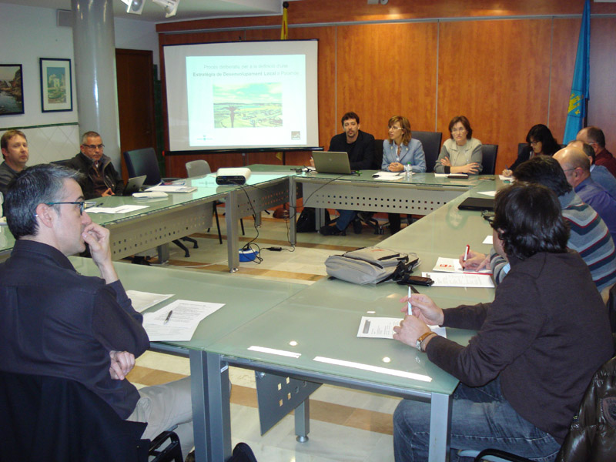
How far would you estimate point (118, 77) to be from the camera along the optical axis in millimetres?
7727

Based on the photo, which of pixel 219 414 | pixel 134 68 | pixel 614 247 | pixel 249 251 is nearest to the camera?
pixel 219 414

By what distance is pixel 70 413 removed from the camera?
1.46m

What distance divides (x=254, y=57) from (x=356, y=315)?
19.0 ft

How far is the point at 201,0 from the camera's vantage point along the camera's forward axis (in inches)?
254

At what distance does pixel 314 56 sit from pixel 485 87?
2.06 metres

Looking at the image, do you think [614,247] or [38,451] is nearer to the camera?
[38,451]

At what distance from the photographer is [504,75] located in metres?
6.67

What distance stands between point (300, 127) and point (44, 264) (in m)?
6.04

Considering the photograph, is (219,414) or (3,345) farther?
(219,414)

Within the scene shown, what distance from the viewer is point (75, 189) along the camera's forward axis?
175 centimetres

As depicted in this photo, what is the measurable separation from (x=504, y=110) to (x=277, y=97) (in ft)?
8.87

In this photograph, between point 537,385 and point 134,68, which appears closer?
point 537,385

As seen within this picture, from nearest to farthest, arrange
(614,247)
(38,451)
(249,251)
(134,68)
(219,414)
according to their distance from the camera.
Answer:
(38,451), (219,414), (614,247), (249,251), (134,68)

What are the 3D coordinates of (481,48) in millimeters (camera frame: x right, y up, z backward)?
(1962, 2066, -6676)

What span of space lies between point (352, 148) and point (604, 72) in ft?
9.23

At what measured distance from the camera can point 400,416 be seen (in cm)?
183

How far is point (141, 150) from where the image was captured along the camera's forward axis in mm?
5609

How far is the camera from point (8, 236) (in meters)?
3.14

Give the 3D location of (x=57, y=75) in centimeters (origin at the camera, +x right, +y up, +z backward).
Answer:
(-287, 179, -677)

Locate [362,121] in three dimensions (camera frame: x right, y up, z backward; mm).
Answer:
(675, 1364, -7348)

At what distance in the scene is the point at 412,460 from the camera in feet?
5.88

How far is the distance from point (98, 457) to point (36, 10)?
6259mm
